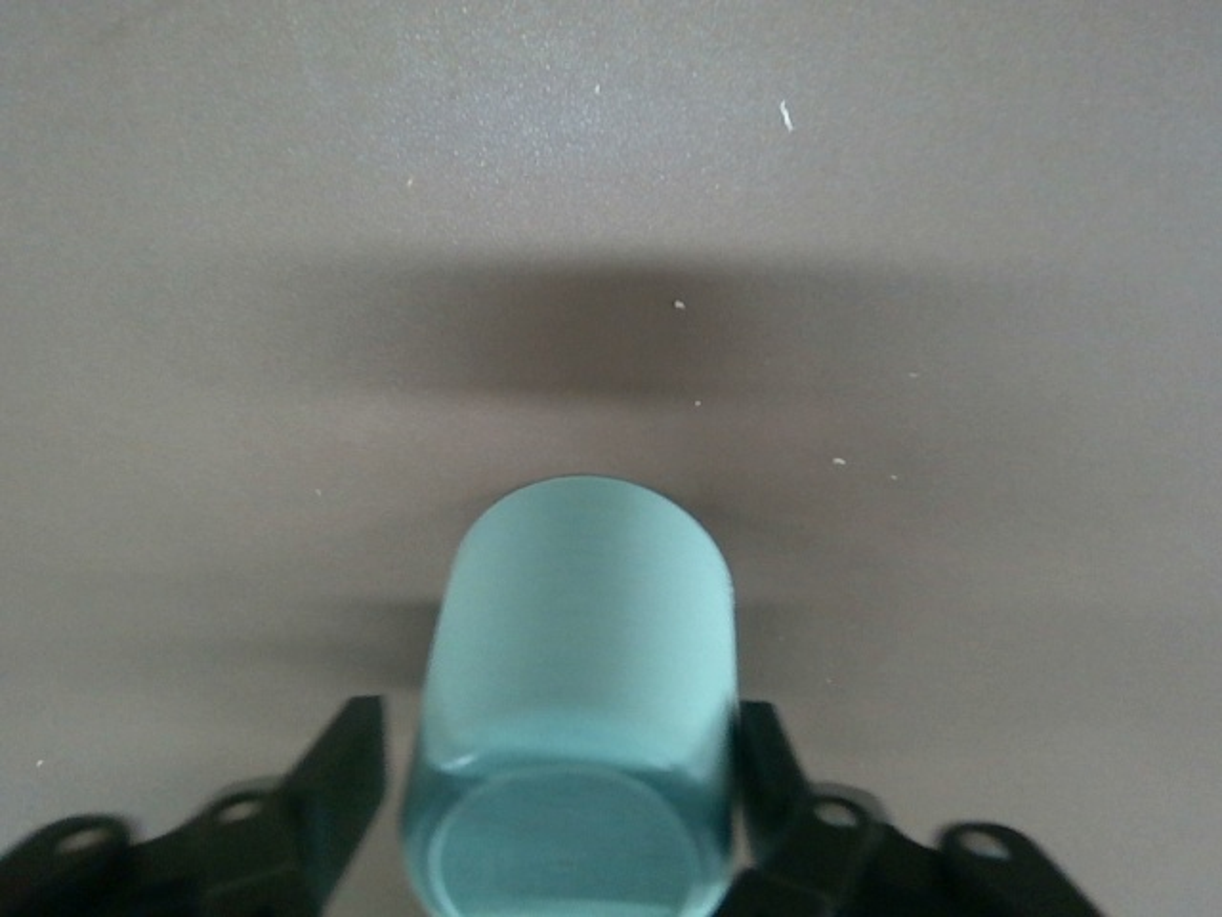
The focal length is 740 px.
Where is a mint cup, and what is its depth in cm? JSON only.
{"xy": [569, 774], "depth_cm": 11.6}
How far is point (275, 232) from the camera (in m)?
0.16
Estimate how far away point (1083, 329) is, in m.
0.17
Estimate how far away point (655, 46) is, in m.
0.15
